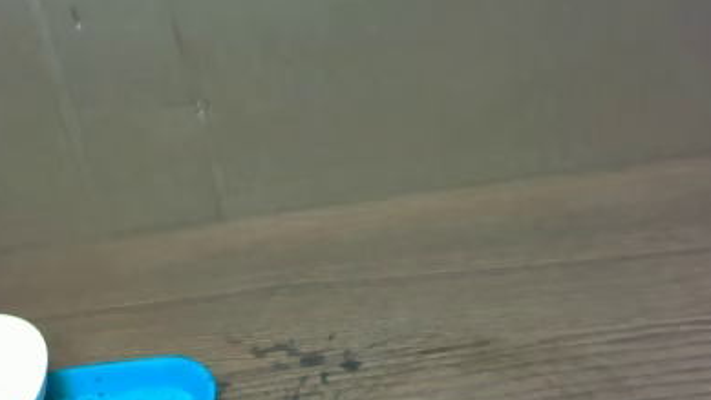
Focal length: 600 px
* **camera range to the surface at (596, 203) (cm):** 54.9
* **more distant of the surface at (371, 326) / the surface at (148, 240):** surface at (148, 240)
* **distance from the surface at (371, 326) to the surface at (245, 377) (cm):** 9.8
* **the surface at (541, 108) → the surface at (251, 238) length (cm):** 29.9
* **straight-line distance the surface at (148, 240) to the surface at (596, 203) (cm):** 43.7
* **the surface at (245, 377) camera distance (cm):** 39.2
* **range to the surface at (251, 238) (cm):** 58.7
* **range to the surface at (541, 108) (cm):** 58.1
